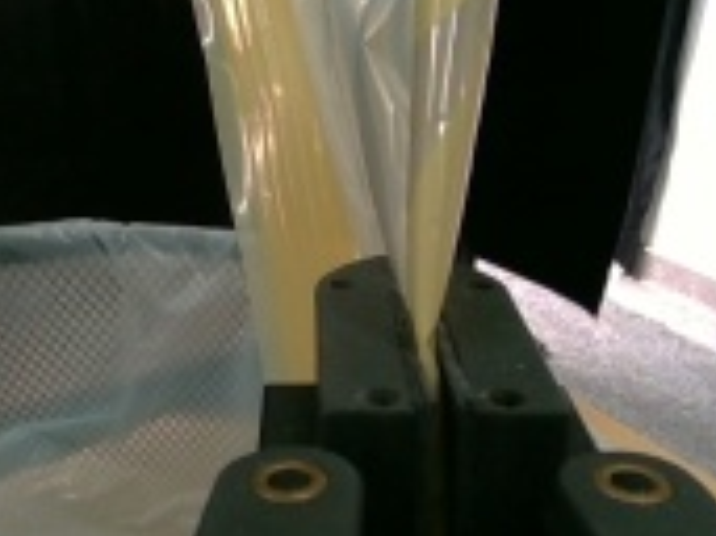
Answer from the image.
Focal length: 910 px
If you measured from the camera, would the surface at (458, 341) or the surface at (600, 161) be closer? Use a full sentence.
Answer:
Depth-wise, of the surface at (458, 341) and the surface at (600, 161), the nearer is the surface at (458, 341).
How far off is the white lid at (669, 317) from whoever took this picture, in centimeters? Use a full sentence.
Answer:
I don't see any white lid in this image.
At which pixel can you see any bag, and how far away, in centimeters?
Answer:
(362, 35), 12.7 centimeters
